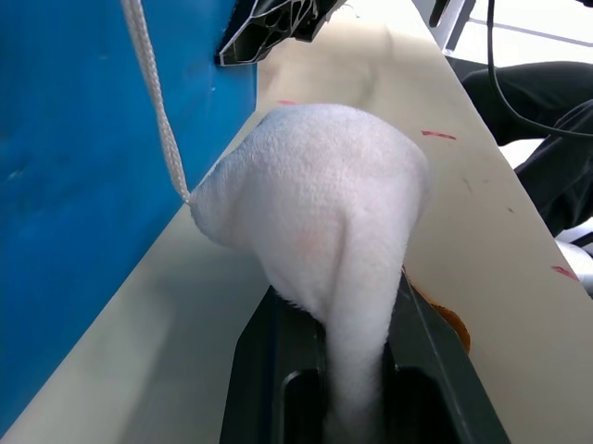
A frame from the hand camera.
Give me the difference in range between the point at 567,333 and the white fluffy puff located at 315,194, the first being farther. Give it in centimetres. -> 6.3 cm
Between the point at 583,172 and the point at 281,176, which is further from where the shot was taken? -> the point at 583,172
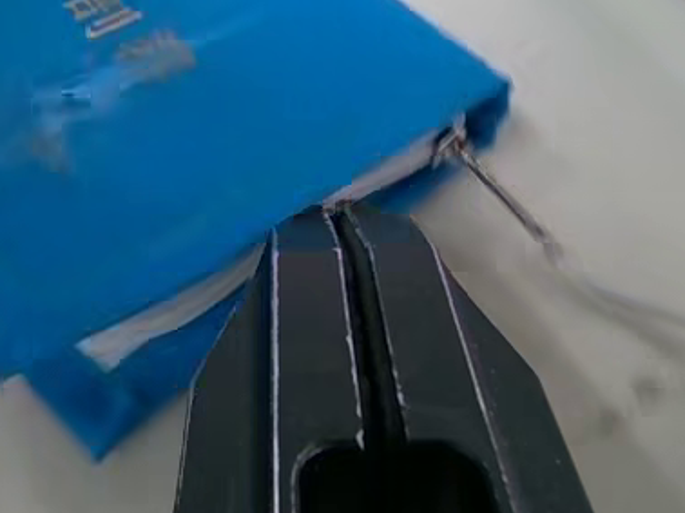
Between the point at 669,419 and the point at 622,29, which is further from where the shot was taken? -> the point at 622,29
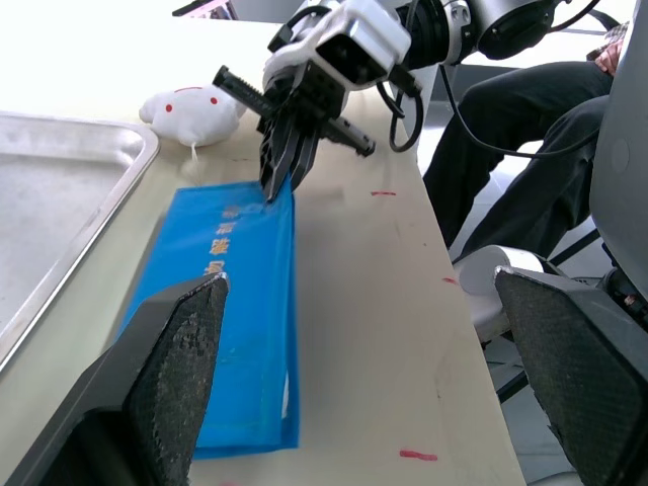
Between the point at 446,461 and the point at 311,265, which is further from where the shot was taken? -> the point at 311,265
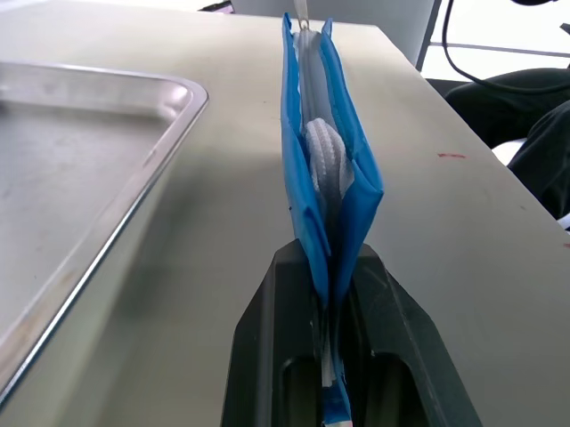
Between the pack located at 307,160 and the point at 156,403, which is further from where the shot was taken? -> the point at 156,403
